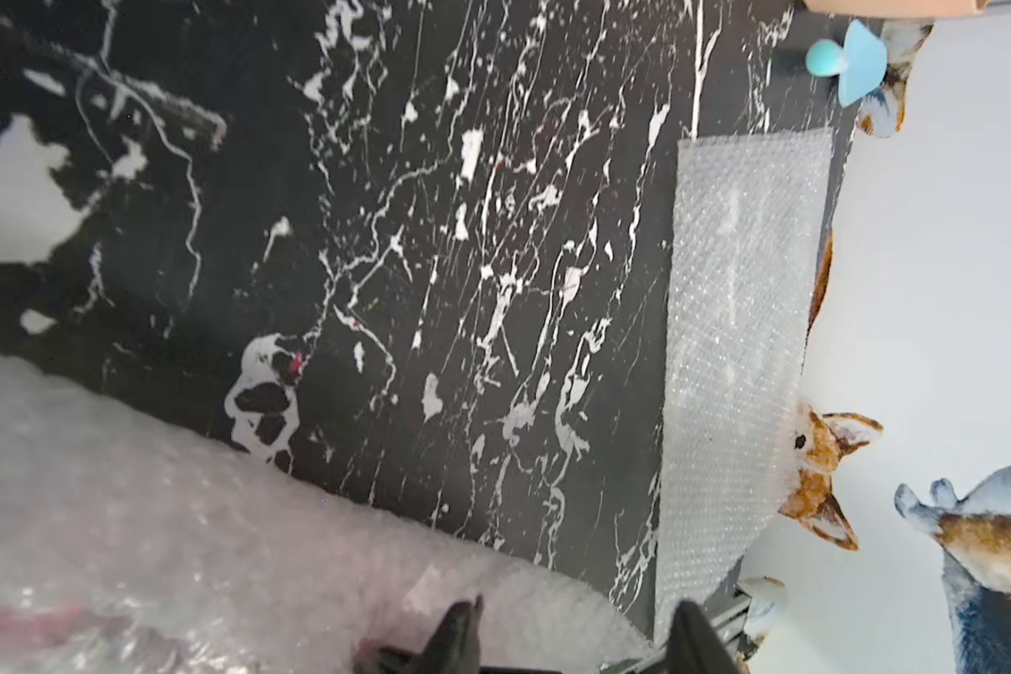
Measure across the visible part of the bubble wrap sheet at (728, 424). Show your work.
Real span ≈ 39.6 cm
Edges: (713, 589), (757, 136)
Apparent span = √((757 - 713)² + (589 - 136)²) = 455 px
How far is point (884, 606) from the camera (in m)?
0.610
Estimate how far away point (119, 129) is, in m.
0.145
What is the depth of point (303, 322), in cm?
19.3
